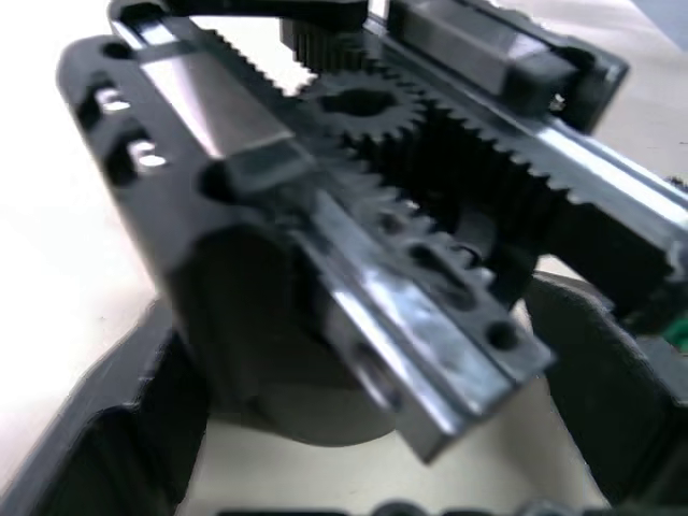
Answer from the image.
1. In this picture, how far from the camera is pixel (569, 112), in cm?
About 6.3 cm
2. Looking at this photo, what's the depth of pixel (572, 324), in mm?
About 78 mm
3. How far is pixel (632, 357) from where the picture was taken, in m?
About 0.064 m
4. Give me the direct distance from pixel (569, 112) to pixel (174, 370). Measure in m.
About 0.073 m
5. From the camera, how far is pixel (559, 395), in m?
About 0.081 m
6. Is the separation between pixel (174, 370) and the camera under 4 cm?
Nope
